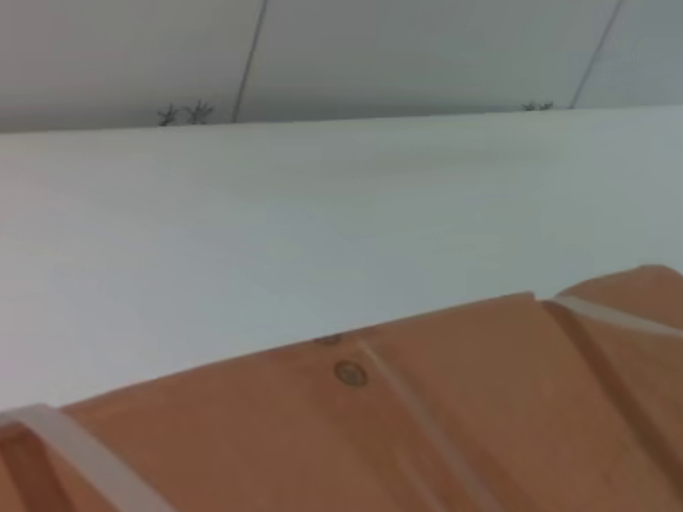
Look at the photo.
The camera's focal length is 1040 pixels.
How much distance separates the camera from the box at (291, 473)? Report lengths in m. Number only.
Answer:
0.380
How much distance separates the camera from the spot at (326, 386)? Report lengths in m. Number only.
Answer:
0.430
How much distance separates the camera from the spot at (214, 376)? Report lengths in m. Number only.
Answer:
0.413
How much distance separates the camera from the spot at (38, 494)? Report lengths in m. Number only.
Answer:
0.339
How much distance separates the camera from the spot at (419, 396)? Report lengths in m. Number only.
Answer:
0.442
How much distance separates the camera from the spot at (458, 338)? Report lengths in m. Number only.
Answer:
0.488
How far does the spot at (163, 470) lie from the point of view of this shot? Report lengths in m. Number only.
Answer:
0.364
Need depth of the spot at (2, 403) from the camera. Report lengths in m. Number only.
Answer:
0.404
